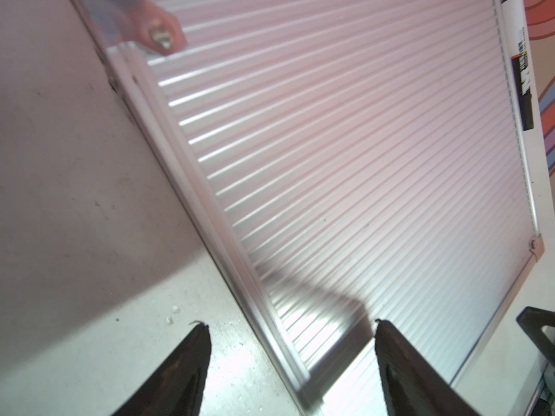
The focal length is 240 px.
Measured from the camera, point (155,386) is 0.07 metres away.
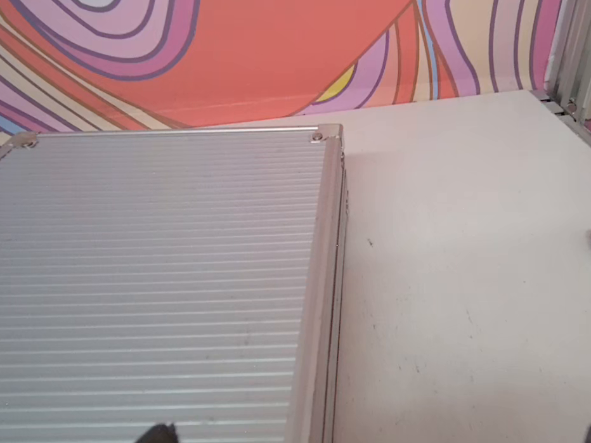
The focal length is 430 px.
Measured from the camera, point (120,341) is 0.18 metres away.
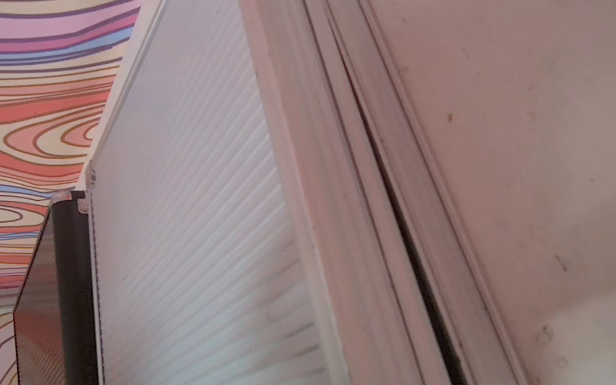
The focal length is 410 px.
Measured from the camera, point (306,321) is 0.11 metres away.
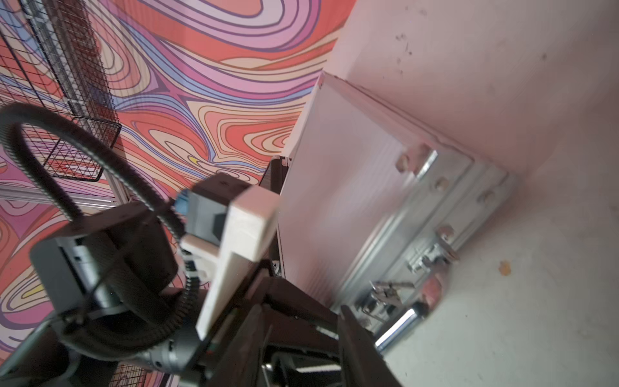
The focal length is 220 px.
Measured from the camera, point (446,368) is 0.15 metres away.
